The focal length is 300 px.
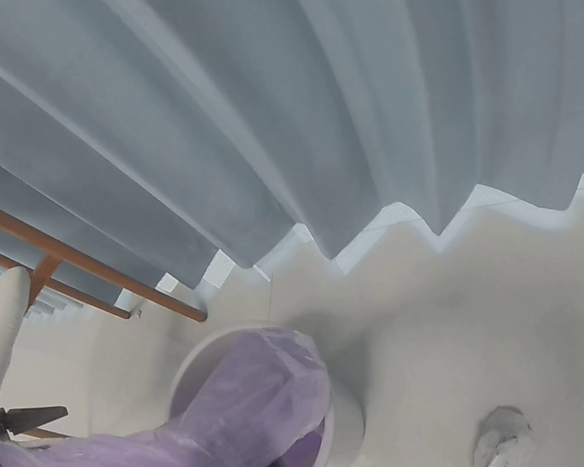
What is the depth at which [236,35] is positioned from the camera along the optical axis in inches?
11.73

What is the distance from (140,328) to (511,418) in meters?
0.90

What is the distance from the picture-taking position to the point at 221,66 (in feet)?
0.99

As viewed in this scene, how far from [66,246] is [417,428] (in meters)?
0.65

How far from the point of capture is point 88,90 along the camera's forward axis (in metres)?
0.34

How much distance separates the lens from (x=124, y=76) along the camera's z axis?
36.1 centimetres

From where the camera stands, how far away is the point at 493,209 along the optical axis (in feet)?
1.77

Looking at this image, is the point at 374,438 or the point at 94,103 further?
the point at 374,438

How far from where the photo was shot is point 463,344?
0.44 meters

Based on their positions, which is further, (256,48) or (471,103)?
(471,103)

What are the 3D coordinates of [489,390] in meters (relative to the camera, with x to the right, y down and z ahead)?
(0.307, 0.219, 0.382)

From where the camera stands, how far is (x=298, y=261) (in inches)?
26.69

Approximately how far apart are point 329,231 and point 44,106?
484 mm

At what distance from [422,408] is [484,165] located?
41.3cm

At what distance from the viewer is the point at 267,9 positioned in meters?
0.30

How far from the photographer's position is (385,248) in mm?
600

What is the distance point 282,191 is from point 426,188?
0.724 ft

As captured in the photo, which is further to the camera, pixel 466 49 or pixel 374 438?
pixel 374 438

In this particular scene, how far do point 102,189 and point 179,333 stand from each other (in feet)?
1.36

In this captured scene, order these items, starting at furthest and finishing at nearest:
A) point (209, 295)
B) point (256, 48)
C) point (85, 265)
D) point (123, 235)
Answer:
point (209, 295) → point (123, 235) → point (85, 265) → point (256, 48)

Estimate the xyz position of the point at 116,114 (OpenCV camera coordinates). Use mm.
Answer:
(-240, -177, 378)

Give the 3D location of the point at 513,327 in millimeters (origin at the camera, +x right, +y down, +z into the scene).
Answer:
(356, 132, 416)

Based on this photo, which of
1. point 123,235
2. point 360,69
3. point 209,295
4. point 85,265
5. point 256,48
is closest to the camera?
point 256,48
